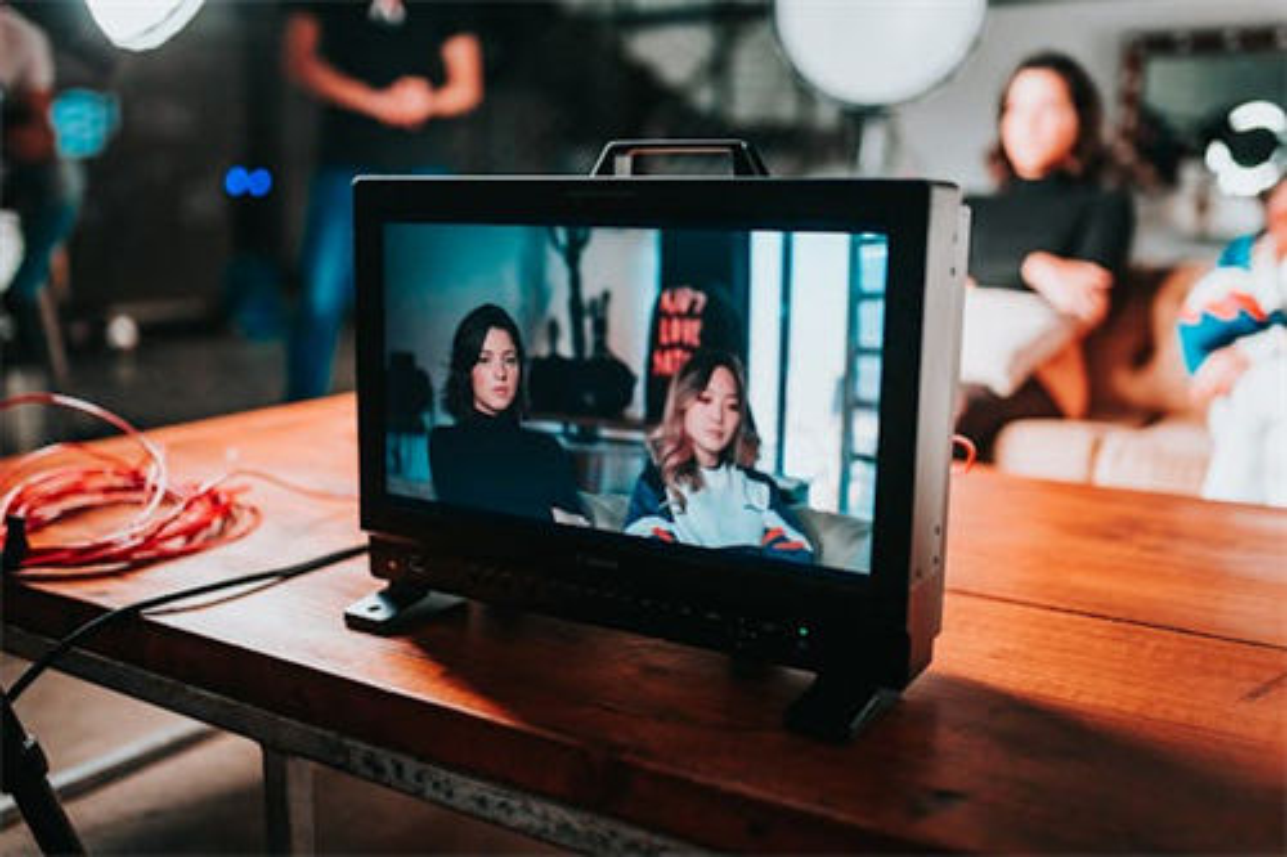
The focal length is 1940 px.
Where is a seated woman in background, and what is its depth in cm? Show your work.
Location: (1046, 238)
Edges: (989, 459), (1061, 57)
Apparent size = √((1061 − 989)² + (459 − 57)²) = 408 px
Real size ≈ 77.8 cm
Distance from the camera = focal length × real size ÷ apparent size = 1940 × 77.8 ÷ 408 = 369.9 cm
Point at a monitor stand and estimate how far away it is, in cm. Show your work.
Location: (837, 709)
Edges: (786, 719), (897, 693)
Apparent size = √((897 − 786)² + (719 − 693)²) = 114 px
Real size ≈ 8.7 cm
Distance from the camera = focal length × real size ÷ apparent size = 1940 × 8.7 ÷ 114 = 148.1 cm
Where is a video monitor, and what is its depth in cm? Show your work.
Location: (665, 405)
Edges: (361, 348), (948, 461)
Apparent size = √((948 − 361)² + (461 − 348)²) = 598 px
Real size ≈ 48.2 cm
Distance from the camera = focal length × real size ÷ apparent size = 1940 × 48.2 ÷ 598 = 156.4 cm
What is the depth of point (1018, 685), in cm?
158.5
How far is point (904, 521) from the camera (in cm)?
147.4
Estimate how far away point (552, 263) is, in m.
1.61
